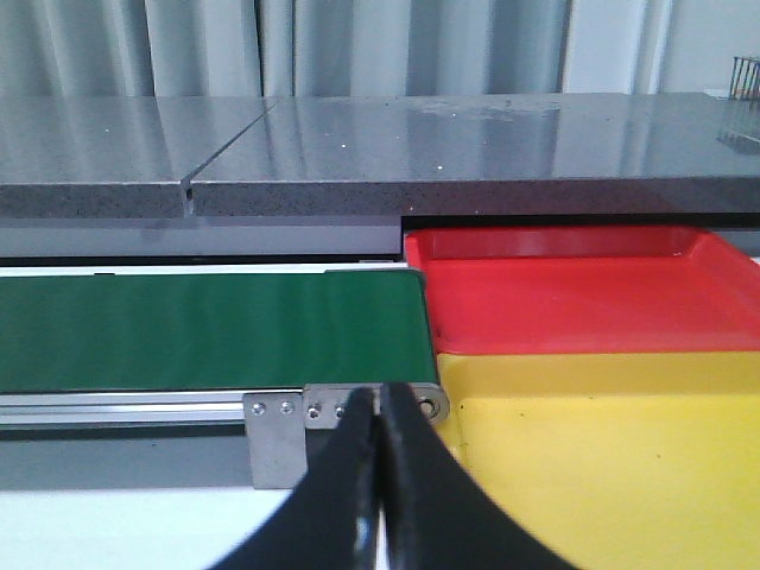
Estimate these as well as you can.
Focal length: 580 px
In the left-right direction, the green conveyor belt is displaced from the claw by 18.6 cm to the left.
Ignoring sideways offset, the green conveyor belt is ahead of the fingertips along the gripper's pointing direction by 24.5 cm.
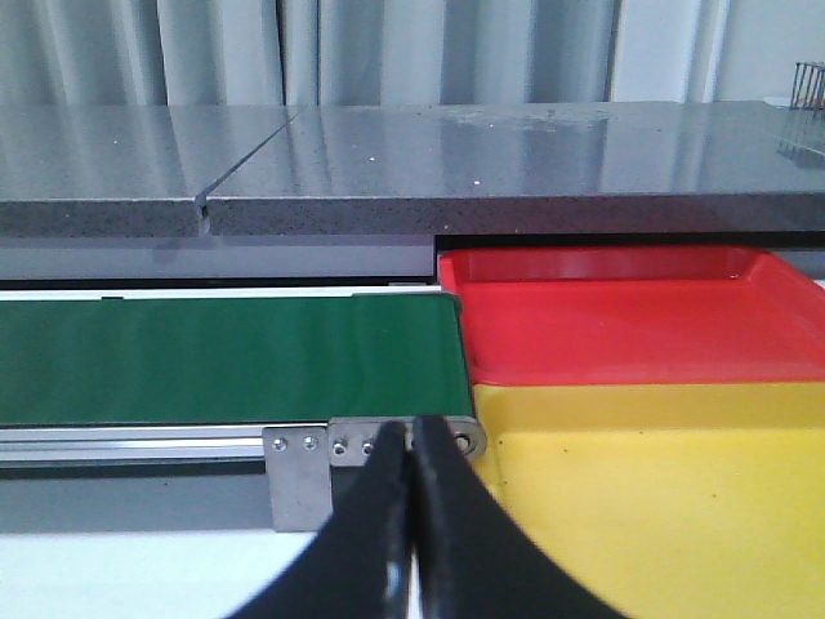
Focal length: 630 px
In the left-right direction, the green conveyor belt is displaced from the claw by 18.5 cm to the left.
Ignoring sideways offset, the green conveyor belt is ahead of the fingertips along the gripper's pointing direction by 24.5 cm.
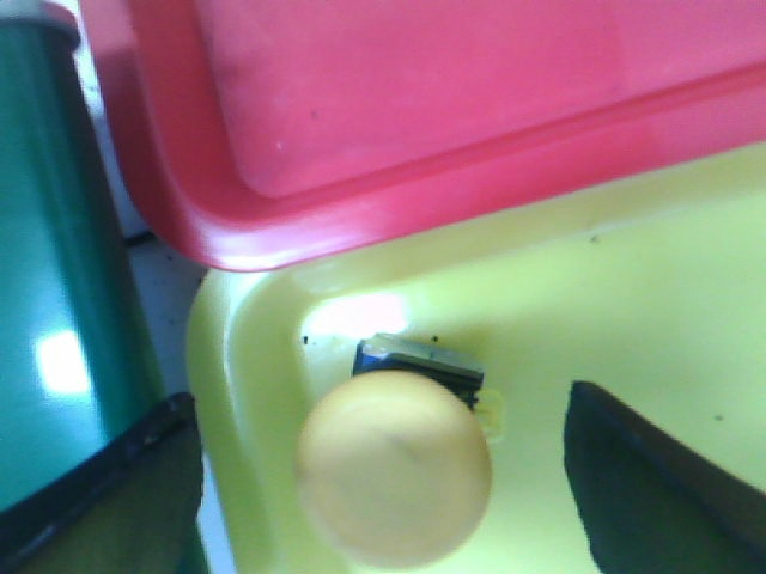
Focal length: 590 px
In the left-right direction, the red tray at (289,130) is displaced from the claw by 3.3 cm to the left.
Ignoring sideways offset, the yellow tray at (624,286) is ahead of the fingertips along the gripper's pointing direction by 7.2 cm.
